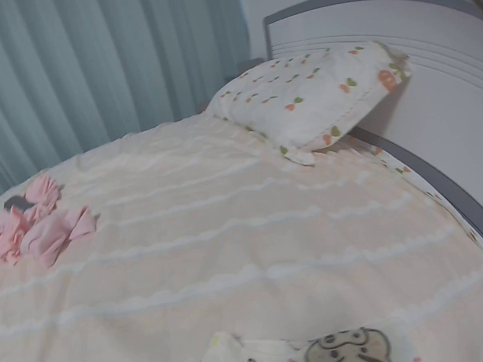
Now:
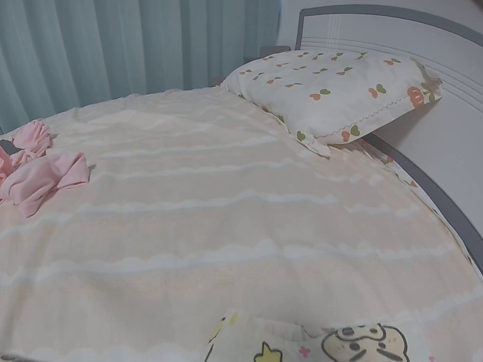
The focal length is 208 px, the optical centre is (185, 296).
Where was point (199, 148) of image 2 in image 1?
[189, 184]
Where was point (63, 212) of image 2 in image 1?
[77, 262]
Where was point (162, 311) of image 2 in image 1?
[162, 340]
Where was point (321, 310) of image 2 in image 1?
[304, 322]
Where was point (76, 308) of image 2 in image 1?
[93, 344]
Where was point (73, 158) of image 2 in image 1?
[79, 211]
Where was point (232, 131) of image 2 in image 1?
[218, 160]
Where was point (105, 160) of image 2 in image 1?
[107, 209]
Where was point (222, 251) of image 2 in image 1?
[211, 281]
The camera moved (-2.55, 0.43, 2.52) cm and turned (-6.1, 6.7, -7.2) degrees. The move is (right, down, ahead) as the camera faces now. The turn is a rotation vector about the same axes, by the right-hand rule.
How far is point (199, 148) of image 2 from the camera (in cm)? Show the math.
Match in image 1: (189, 184)
Lens distortion: too large to triangulate
Depth ≈ 26.8 cm
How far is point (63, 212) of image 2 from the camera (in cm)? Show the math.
Match in image 1: (77, 262)
Lens distortion: too large to triangulate
Depth ≈ 20.3 cm
